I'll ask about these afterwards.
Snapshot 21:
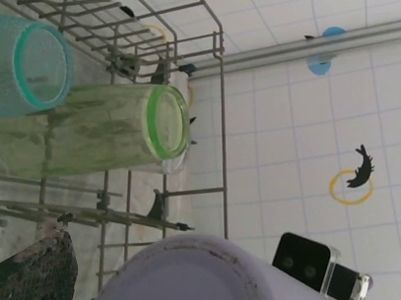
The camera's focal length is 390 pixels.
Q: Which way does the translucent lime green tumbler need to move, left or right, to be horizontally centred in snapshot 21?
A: right
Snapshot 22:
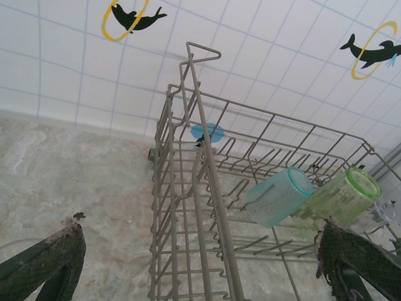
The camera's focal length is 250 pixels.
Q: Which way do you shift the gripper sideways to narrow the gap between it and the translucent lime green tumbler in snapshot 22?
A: right
